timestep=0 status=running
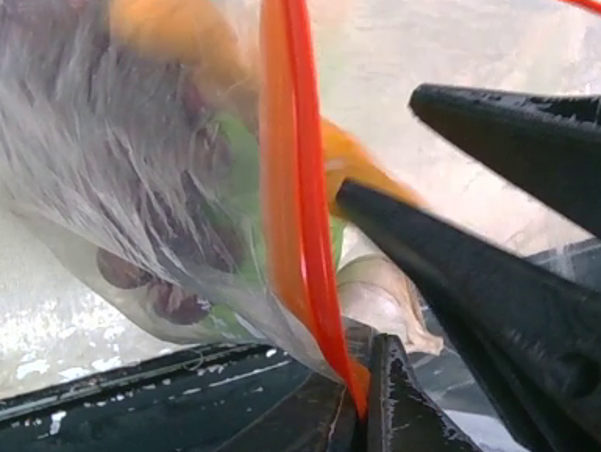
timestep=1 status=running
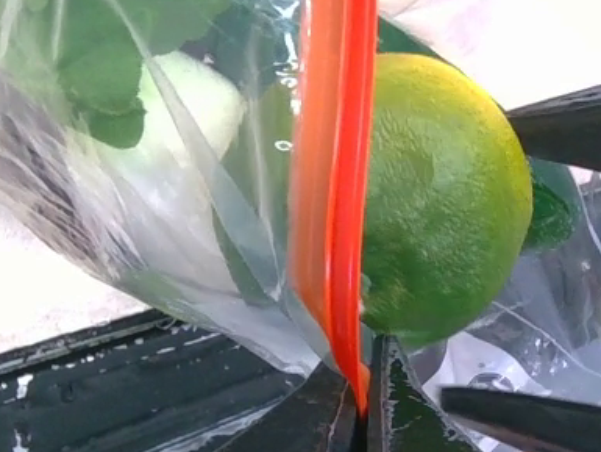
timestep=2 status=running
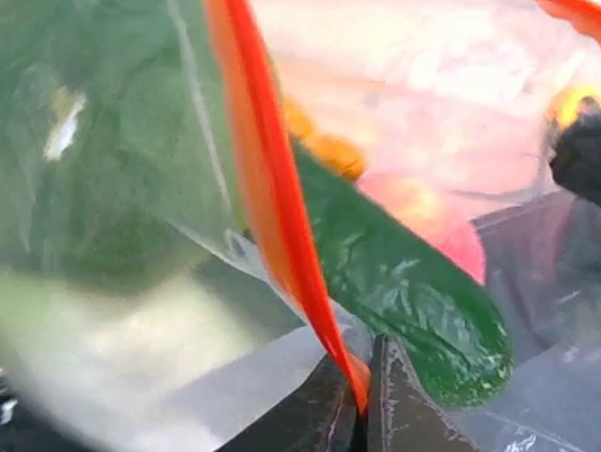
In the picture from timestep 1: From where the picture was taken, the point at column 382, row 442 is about 0.08 m away.
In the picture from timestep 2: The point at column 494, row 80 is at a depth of 0.52 m.
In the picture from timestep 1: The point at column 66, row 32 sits 0.15 m from the camera.
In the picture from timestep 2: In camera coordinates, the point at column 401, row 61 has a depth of 0.47 m.
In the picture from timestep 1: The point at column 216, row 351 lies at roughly 0.36 m from the camera.
